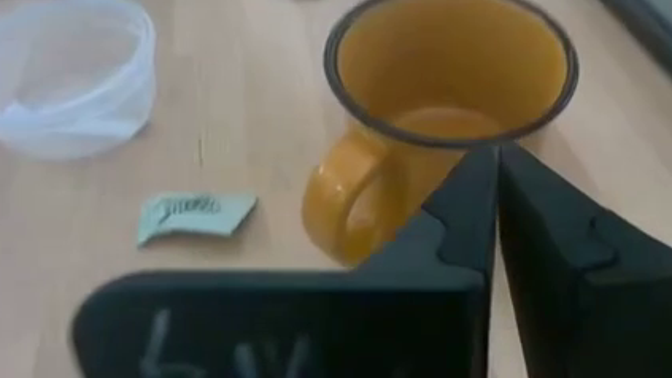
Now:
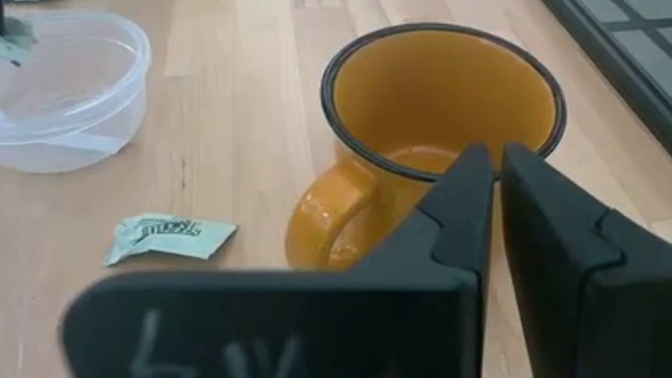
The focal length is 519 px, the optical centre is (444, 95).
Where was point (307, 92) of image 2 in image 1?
[315, 62]
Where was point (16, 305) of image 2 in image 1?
[54, 289]
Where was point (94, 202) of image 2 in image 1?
[116, 185]
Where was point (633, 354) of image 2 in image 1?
on the gripper
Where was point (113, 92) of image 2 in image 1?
[121, 77]
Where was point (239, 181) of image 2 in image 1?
[255, 155]
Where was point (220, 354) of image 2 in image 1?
on the gripper
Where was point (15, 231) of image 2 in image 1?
[44, 218]
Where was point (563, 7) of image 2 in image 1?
out of view
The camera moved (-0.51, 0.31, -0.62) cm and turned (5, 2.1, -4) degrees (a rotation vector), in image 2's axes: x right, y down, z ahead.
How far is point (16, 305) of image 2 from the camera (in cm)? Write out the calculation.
Same point in image 1: (54, 289)
Lens distortion: small
Corrected for the turn = (54, 289) rotated by (-5, -2.1, 4) degrees = (-7, 319)
Shift in x = -7 - 16 = -23 px
Pixels from centre = -7 - 444 = -451 px
Depth = (focal length * move right - pixels from centre * move ahead) / shift = (519 * (-0.51) - (-451) * (-0.62)) / (-23) = (-264.69 - 279.62) / (-23) = -544.31 / (-23) = 23.7 cm
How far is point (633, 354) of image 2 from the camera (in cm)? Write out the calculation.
Same point in image 1: it moves with the camera, so can't triangulate
Estimated depth ≈ 4.9 cm
